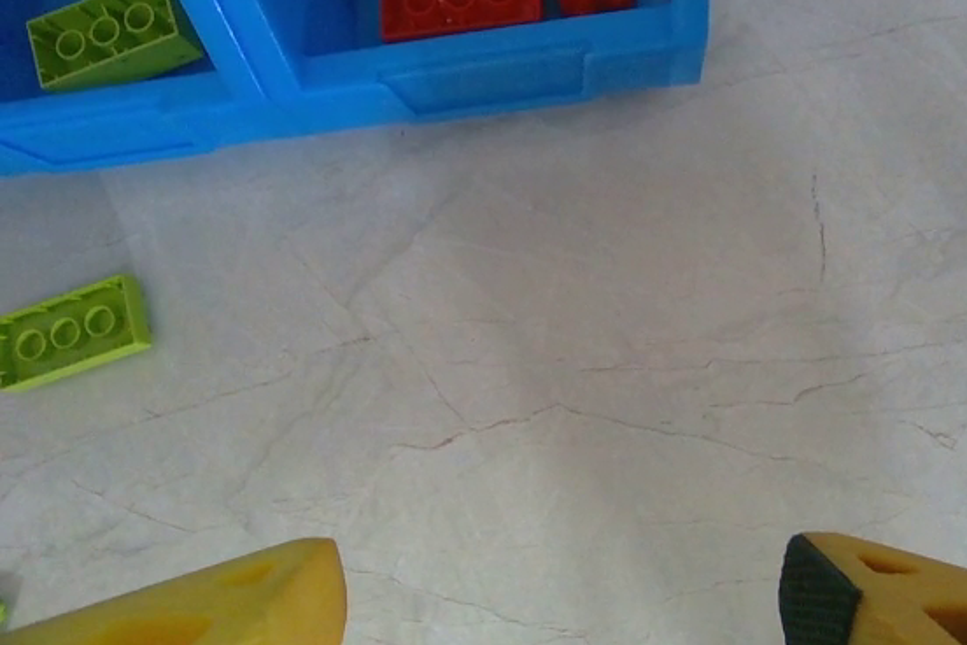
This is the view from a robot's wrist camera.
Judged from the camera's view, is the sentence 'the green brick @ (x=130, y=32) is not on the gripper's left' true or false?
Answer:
false
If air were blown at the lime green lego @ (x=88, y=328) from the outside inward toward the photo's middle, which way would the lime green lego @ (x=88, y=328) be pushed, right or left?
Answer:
right
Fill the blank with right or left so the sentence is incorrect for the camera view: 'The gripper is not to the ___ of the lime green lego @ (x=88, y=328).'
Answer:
right
